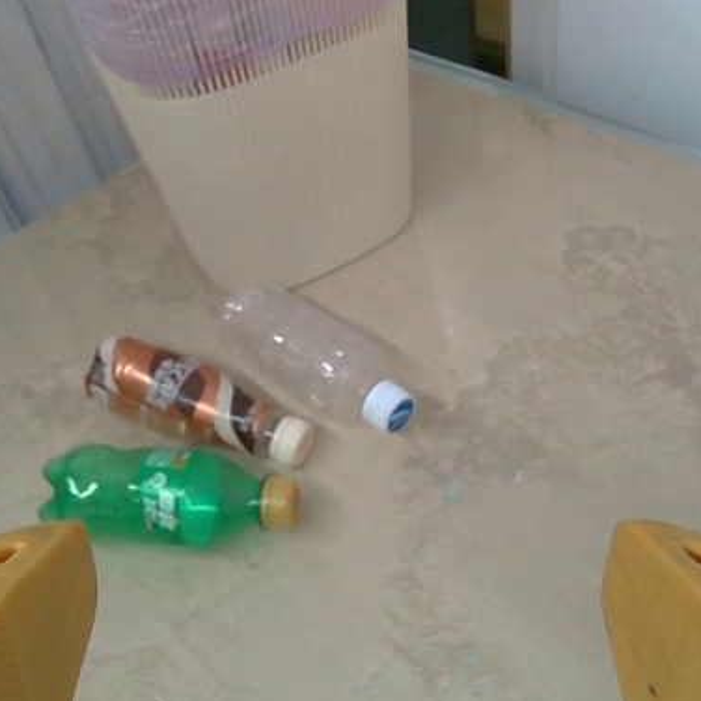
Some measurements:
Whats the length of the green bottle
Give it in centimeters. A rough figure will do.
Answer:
16
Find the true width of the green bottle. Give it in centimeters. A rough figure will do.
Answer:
5
